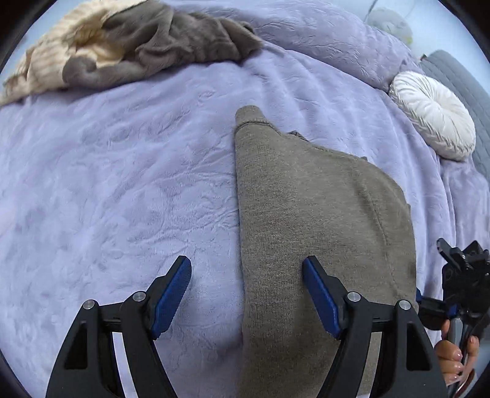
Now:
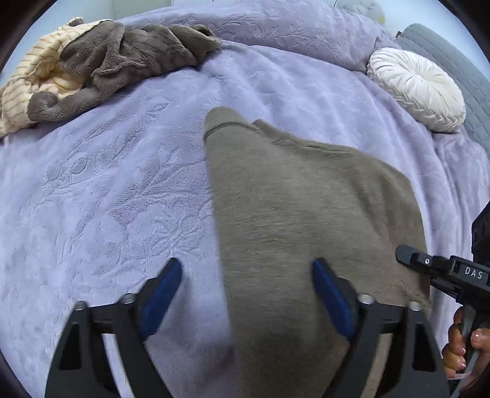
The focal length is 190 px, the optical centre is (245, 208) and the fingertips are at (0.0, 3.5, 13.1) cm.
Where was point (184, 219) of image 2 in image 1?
[229, 199]
